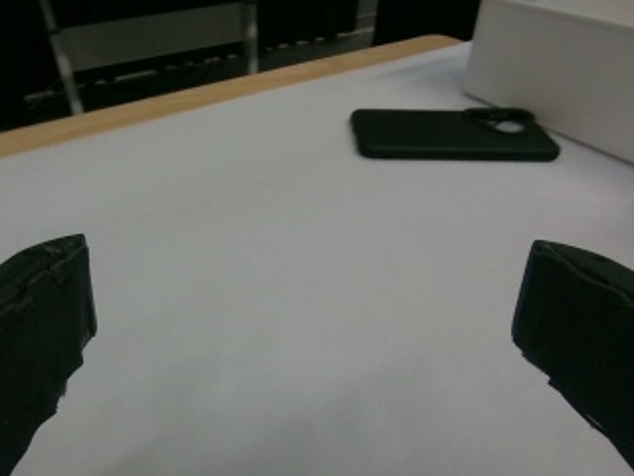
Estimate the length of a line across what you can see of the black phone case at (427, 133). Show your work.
Physical size: about 16.0 cm
Endpoints: (355, 133), (545, 133)
Size in the image = 545 - 355 = 190 px
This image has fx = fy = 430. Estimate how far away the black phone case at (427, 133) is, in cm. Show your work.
Depth = focal length * physical size / size in the image = 430 * 16.0 / 190 = 36.2 cm
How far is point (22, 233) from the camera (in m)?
0.282
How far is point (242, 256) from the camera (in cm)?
26.5
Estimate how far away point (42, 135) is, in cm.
42.1
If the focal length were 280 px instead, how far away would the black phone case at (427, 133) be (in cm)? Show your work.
Depth = focal length * physical size / size in the image = 280 * 16.0 / 190 = 23.6 cm
